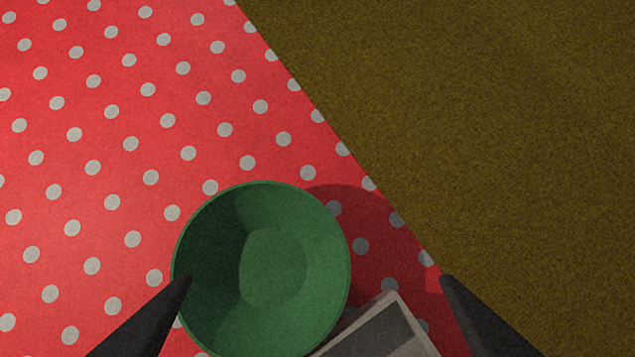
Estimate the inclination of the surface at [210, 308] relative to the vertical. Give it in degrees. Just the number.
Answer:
43
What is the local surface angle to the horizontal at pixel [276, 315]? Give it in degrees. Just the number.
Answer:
41
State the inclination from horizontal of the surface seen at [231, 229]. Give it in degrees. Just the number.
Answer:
43
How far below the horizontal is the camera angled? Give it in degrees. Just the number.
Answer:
77
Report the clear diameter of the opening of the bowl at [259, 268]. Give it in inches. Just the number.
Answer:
6.9
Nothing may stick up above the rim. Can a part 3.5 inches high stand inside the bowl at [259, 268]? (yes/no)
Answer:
No.
